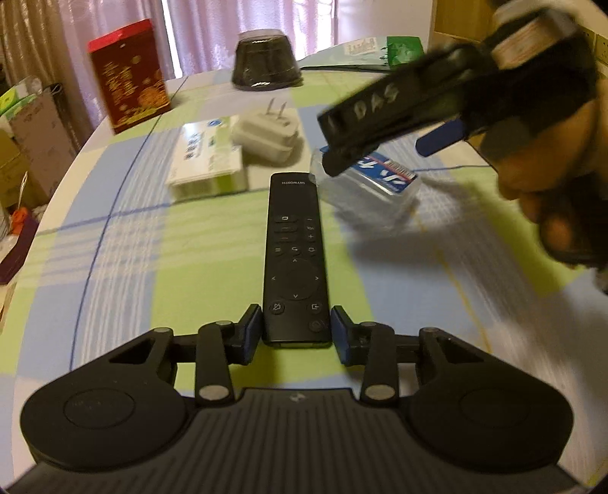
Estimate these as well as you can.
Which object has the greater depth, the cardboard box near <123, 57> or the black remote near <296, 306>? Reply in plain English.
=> Of the two, the cardboard box near <123, 57> and the black remote near <296, 306>, the farther is the cardboard box.
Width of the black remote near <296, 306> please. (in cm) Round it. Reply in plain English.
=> The black remote near <296, 306> has a width of 4 cm.
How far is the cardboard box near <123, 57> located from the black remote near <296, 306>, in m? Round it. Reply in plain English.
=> The distance of the cardboard box near <123, 57> from the black remote near <296, 306> is about 0.42 m.
